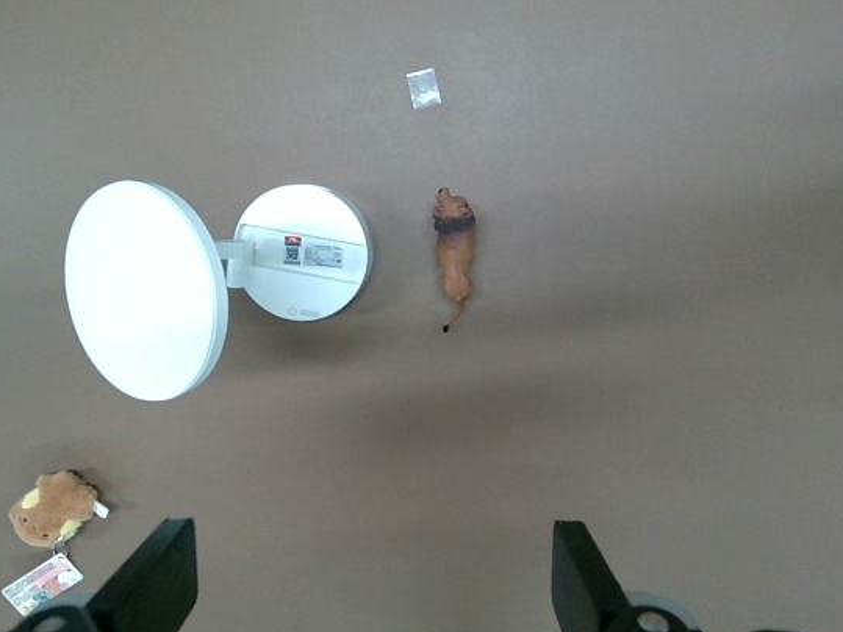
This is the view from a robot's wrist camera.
The brown plush @ (53, 510) measures 5.6 centimetres across.
In real life, the brown plush @ (53, 510) is about 8.0 centimetres long.
Measured from the camera, the tag @ (57, 573) is 62.6 centimetres away.
In camera coordinates, the brown plush @ (53, 510) has a depth of 58.2 centimetres.
